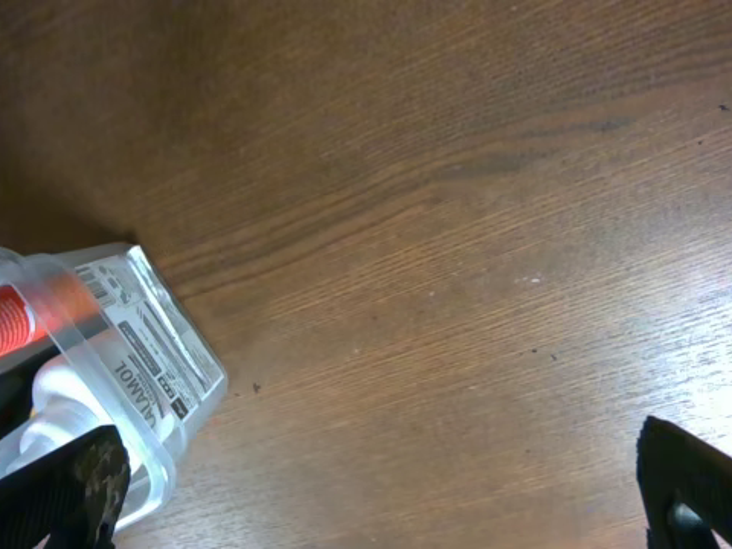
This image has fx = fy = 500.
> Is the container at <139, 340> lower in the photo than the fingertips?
no
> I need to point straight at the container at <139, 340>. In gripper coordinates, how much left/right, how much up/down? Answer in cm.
left 11.1, down 6.1
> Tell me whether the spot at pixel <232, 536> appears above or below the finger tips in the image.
below
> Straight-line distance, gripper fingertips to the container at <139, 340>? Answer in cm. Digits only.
18.5
